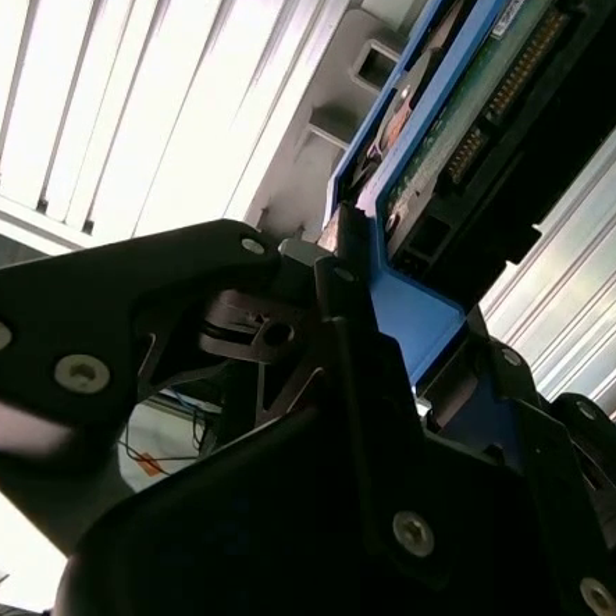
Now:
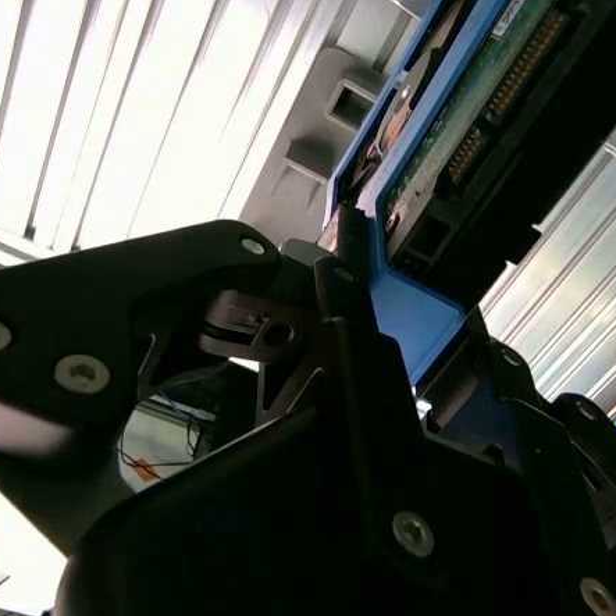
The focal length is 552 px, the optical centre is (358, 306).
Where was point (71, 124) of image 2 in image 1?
[86, 92]
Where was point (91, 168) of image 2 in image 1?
[105, 139]
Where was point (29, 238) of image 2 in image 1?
[42, 211]
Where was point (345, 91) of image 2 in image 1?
[372, 52]
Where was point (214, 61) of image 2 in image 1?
[235, 25]
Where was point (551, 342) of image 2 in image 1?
[574, 322]
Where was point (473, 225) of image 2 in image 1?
moved
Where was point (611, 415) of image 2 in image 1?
out of view
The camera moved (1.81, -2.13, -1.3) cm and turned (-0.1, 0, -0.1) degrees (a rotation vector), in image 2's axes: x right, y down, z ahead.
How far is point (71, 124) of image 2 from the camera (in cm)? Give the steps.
In image 1: (86, 92)
Lens distortion: small
Without the rotation = (86, 92) rotated by (0.1, 0, 0.1) degrees = (86, 90)
Shift in y = 90 − 124 = -34 px
Pixels from centre = 90 − 306 = -216 px
Depth = (focal length × move down − pixels from centre × move ahead) / shift = (552 × (-2.13) − (-216) × (-1.3)) / (-34) = (-1175.76 − 280.8) / (-34) = -1456.56 / (-34) = 42.8 cm
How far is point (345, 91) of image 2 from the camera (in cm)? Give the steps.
In image 1: (372, 52)
Lens distortion: small
Without the rotation = (372, 52) rotated by (0.1, 0, 0.1) degrees = (372, 51)
Shift in y = 51 − 91 = -40 px
Pixels from centre = 51 − 306 = -255 px
Depth = (focal length × move down − pixels from centre × move ahead) / shift = (552 × (-2.13) − (-255) × (-1.3)) / (-40) = (-1175.76 − 331.5) / (-40) = -1507.26 / (-40) = 37.7 cm
